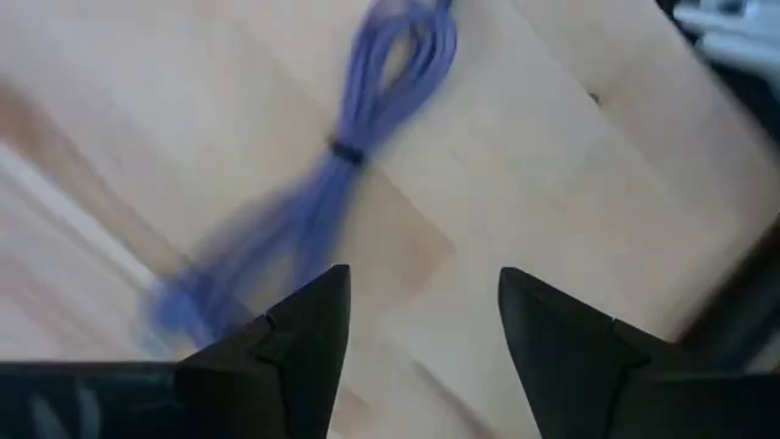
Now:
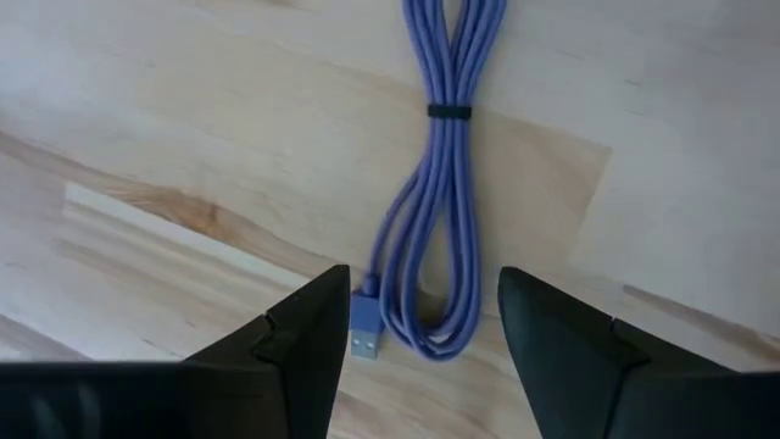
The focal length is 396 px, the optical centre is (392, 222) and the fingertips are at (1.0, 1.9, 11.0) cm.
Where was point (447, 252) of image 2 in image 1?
[285, 279]
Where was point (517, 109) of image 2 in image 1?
[404, 183]
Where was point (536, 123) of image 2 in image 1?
[412, 203]
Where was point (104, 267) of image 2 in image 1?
out of view
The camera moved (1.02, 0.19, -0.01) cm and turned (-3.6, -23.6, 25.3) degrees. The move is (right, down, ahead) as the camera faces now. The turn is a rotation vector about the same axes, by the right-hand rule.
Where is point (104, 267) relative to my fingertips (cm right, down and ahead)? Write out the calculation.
Same point in image 1: out of view, so can't triangulate
Estimated depth ≈ 20.1 cm
Right of the camera ≈ -14.8 cm
Down from the camera ≈ 2.3 cm
Offset = (right, down, depth) - fingertips = (-14.8, 2.3, 20.1) - (1.0, 1.9, 11.0) = (-15.8, 0.4, 9.1) cm
Would closing now pinch that exact spot? no
